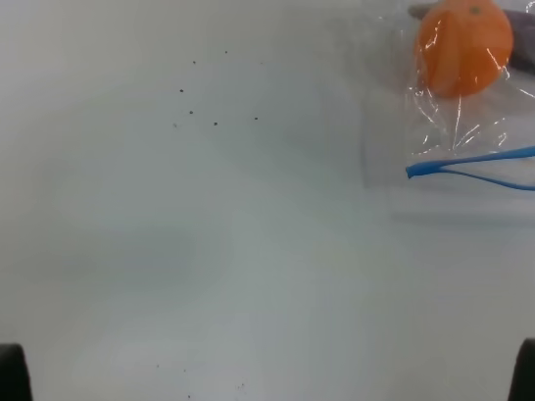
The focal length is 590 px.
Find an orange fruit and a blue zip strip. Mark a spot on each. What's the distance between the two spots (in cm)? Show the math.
Orange fruit: at (463, 43), depth ≈ 45.8 cm
Blue zip strip: at (431, 167), depth ≈ 45.2 cm
Difference in the image plane ≈ 9.8 cm
Depth difference = 45.8 - 45.2 = 0.6 cm
Total distance = √(difference in the image plane² + depth difference²) = √(9.8² + 0.6²) = 9.8 cm
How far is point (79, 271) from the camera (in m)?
0.406
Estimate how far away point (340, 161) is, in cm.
45.5
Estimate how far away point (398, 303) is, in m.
0.392
